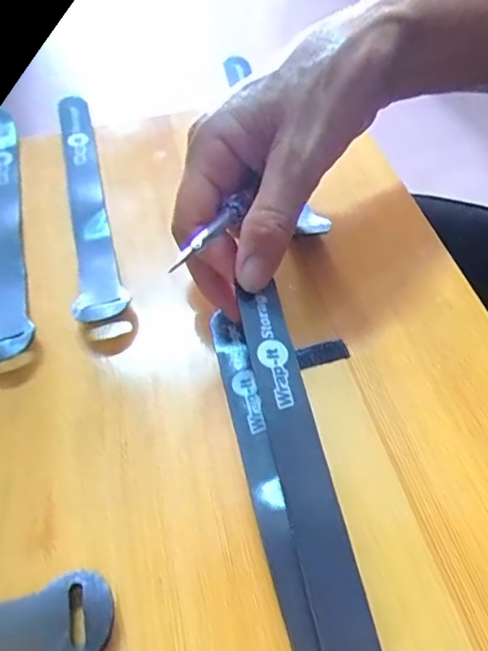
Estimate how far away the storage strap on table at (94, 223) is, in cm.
29.0
